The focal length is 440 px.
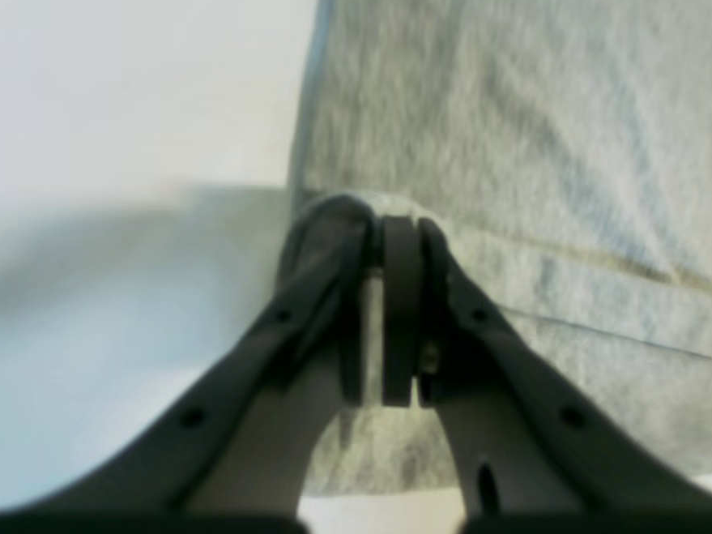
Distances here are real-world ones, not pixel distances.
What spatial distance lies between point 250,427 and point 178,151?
0.09 meters

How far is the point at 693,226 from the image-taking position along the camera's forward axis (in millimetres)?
216

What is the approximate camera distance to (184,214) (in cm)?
12.8

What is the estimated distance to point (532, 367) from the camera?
69 millimetres

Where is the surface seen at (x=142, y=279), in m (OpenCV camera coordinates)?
(-0.057, 0.003, 0.123)

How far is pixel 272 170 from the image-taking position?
138 millimetres

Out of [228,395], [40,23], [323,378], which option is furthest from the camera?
[40,23]

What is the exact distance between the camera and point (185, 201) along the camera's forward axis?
0.13 metres

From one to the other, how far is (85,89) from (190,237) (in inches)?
1.87

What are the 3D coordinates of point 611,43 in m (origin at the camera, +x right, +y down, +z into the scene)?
(0.124, -0.108, 0.205)

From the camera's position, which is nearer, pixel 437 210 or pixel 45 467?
pixel 45 467

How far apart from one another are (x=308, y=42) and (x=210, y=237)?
7.3cm

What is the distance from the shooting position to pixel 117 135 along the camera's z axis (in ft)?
0.41

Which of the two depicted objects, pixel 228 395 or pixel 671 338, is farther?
pixel 671 338

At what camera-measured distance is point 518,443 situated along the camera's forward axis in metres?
0.06

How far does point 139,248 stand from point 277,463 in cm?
7.5

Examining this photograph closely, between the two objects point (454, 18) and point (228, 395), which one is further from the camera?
point (454, 18)

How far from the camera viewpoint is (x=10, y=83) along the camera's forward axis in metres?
0.12

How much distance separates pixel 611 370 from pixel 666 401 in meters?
0.04

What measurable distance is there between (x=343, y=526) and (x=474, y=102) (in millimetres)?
156

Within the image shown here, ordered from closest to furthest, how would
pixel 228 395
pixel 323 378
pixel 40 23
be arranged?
pixel 228 395, pixel 323 378, pixel 40 23

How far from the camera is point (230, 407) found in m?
0.06

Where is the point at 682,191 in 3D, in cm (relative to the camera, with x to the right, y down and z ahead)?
(16.9, -3.9, 21.6)
